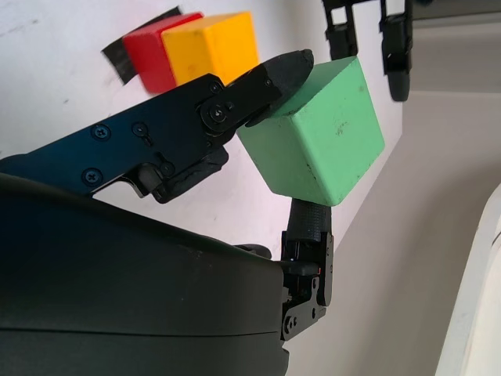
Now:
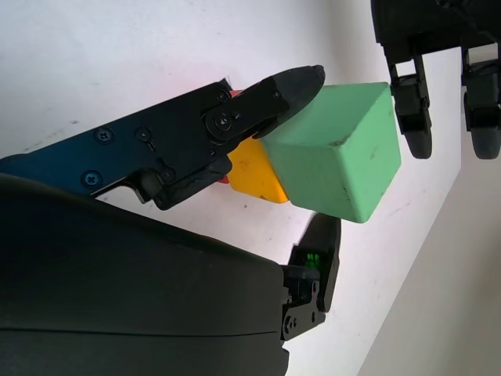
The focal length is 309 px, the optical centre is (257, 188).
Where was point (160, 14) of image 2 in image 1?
out of view
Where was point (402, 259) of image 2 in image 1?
[345, 212]
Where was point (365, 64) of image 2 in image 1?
[313, 19]
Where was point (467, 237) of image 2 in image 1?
[405, 199]
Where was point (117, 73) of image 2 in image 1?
out of view
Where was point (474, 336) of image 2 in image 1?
[403, 281]
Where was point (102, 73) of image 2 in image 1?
out of view
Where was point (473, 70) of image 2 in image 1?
[388, 19]
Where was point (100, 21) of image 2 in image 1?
out of view
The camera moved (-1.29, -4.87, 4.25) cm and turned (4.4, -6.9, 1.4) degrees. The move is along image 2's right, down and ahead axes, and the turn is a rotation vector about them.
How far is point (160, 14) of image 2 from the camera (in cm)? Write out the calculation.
In image 1: out of view, so can't triangulate
Depth by eye ≈ 20.4 cm
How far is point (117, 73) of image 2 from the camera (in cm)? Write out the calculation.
In image 1: out of view, so can't triangulate
Depth by eye ≈ 19.2 cm
